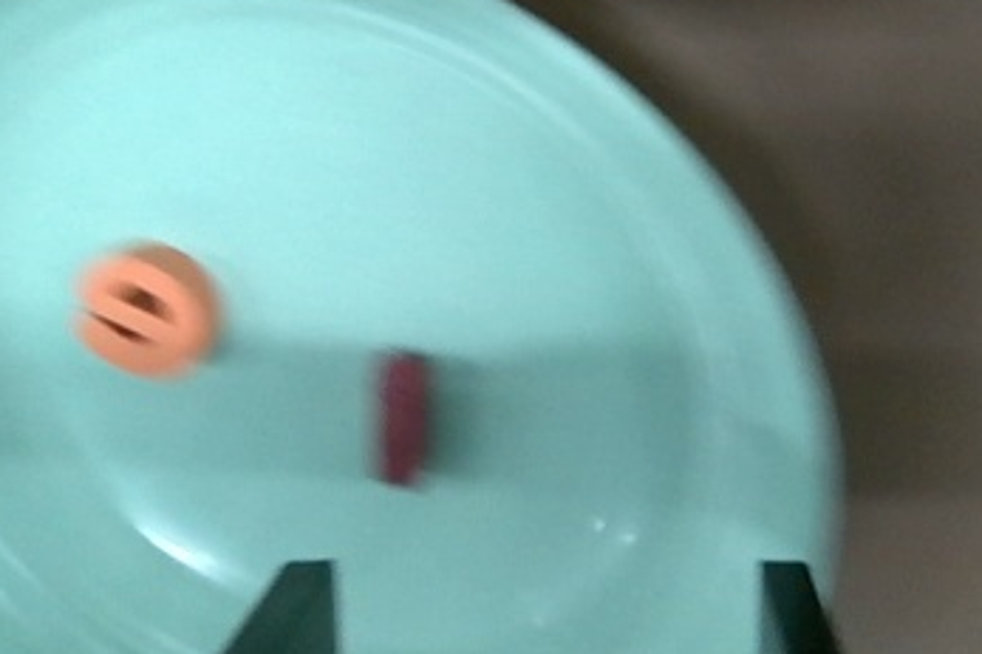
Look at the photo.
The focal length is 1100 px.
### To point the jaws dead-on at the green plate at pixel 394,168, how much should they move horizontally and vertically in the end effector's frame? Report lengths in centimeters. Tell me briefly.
The gripper should go 2.8 cm left and 6.5 cm up.

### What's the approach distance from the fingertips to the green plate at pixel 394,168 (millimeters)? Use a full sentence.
Projected onto the approach axis, the distance from the fingertips to the green plate at pixel 394,168 comes to 31 mm.

